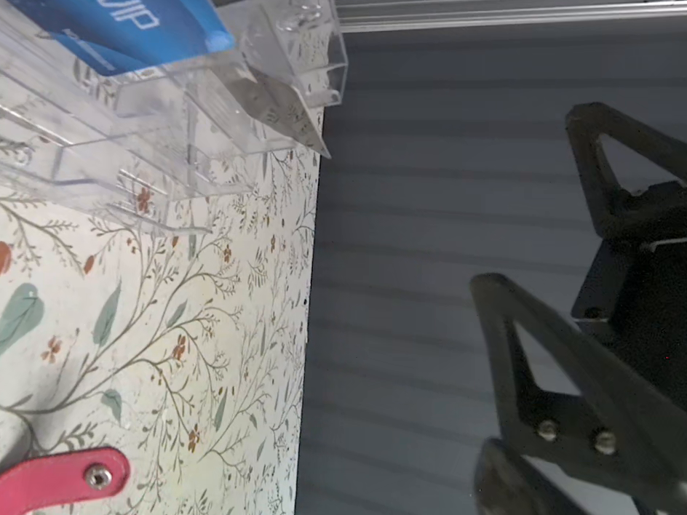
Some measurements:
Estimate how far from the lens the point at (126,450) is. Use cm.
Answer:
25.9 centimeters.
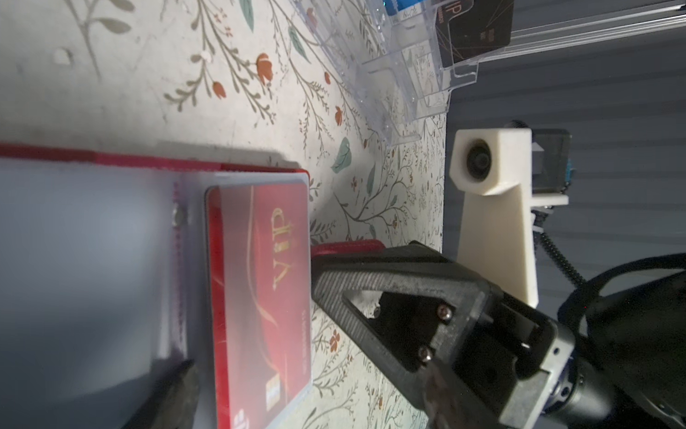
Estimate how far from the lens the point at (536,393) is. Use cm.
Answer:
14.3 centimeters.
